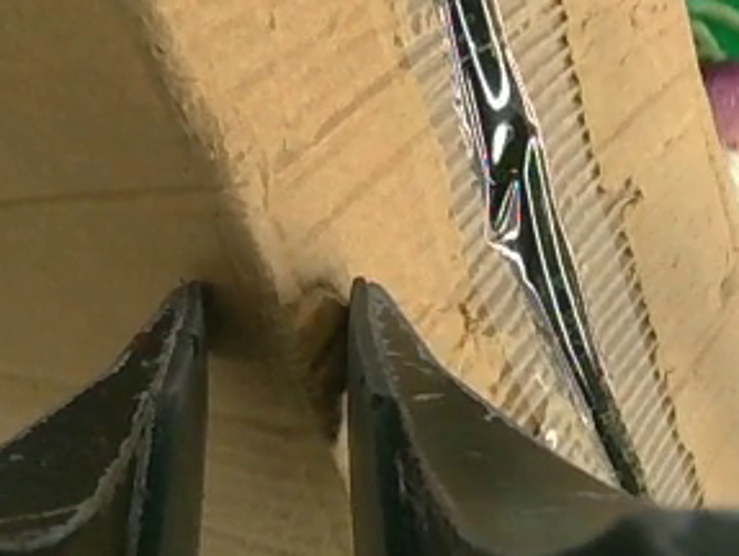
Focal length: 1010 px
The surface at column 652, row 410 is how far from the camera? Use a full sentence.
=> The range from the camera to the surface at column 652, row 410 is 223 mm.
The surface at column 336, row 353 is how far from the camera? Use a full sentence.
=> The range from the camera to the surface at column 336, row 353 is 145 mm.
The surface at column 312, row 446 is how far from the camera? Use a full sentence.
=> The range from the camera to the surface at column 312, row 446 is 144 mm.
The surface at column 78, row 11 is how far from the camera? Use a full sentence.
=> The range from the camera to the surface at column 78, row 11 is 127 mm.
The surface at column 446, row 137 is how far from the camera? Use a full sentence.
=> The range from the camera to the surface at column 446, row 137 is 169 mm.
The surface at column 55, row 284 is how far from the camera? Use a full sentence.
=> The range from the camera to the surface at column 55, row 284 is 164 mm.
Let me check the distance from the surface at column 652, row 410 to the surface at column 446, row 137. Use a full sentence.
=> The Euclidean distance from the surface at column 652, row 410 to the surface at column 446, row 137 measures 88 mm.
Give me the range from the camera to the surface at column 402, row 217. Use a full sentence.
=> From where the picture was taken, the surface at column 402, row 217 is about 159 mm away.
